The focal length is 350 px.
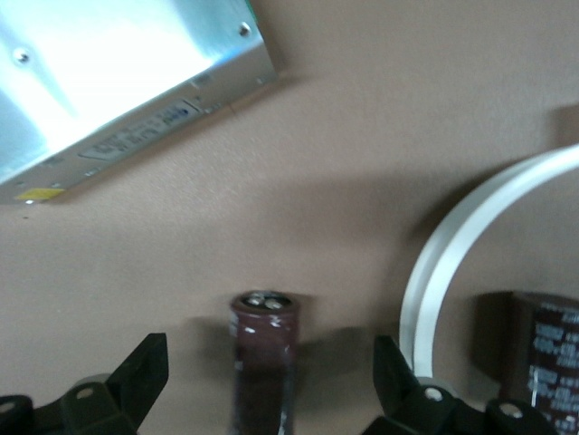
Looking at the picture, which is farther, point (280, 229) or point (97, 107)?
point (280, 229)

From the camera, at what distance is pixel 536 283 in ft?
0.501

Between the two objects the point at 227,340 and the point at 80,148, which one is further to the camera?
the point at 227,340

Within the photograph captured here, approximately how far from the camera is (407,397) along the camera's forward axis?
4.10 inches

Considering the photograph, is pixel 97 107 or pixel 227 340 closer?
pixel 97 107

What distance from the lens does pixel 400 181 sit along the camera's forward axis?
0.505 feet

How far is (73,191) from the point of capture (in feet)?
0.545

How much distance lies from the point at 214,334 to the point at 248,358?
33mm

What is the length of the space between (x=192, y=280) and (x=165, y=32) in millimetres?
103

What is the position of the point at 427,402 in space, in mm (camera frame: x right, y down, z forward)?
(39, 52, 101)

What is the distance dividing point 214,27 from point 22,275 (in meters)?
0.151

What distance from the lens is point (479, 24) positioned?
0.146 meters

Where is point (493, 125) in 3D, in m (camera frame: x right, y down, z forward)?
(0.086, -0.041, 0.149)

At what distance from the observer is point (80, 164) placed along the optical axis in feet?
0.477

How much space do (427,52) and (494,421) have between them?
0.452 ft

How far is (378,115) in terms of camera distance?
0.153m

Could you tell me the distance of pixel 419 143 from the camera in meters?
0.152

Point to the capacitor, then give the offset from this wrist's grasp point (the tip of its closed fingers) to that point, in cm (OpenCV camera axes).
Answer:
(263, 358), offset (-0.1, -0.8, -2.5)
